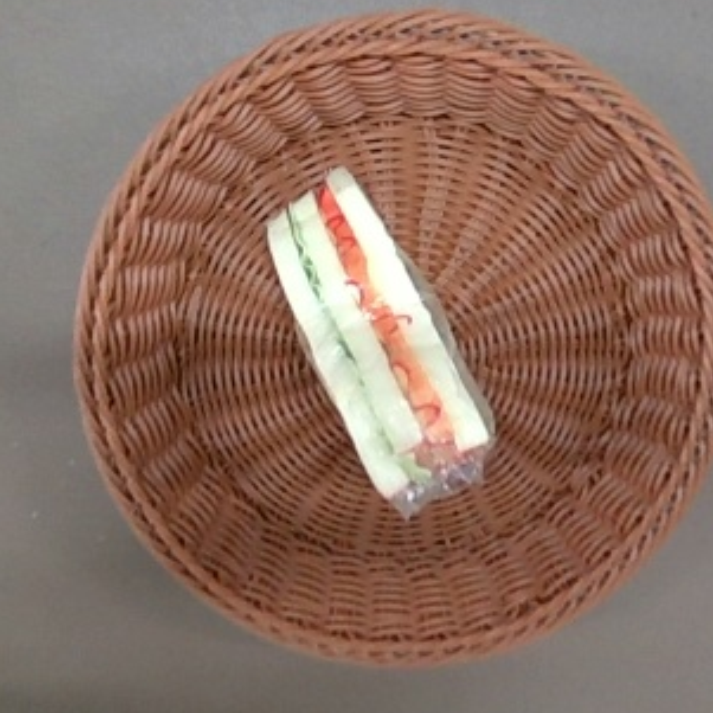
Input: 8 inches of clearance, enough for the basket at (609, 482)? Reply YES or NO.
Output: NO
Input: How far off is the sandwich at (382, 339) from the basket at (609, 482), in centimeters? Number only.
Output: 16
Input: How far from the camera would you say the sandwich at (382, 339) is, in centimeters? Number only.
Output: 36
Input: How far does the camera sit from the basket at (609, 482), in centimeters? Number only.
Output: 46
